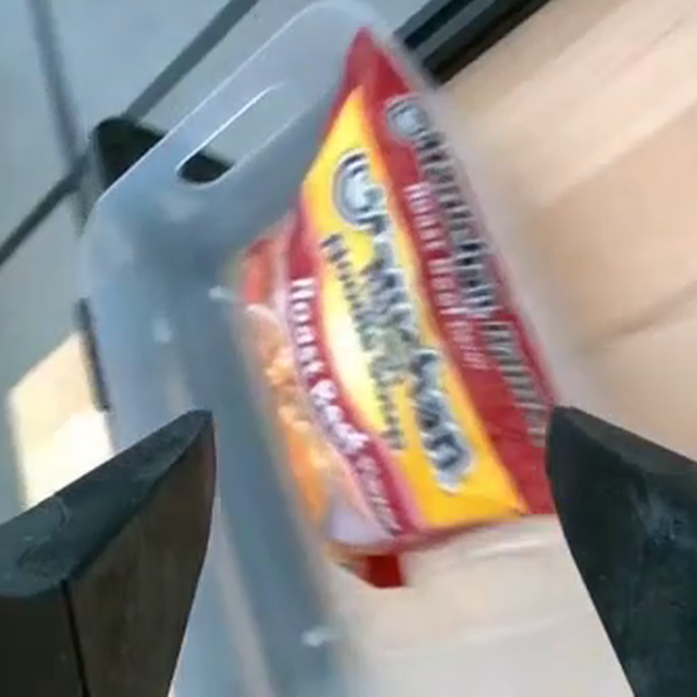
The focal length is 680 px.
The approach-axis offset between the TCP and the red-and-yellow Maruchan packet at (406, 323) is 7.6 cm.
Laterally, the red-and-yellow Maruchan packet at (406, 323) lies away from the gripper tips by 1.2 cm to the right.
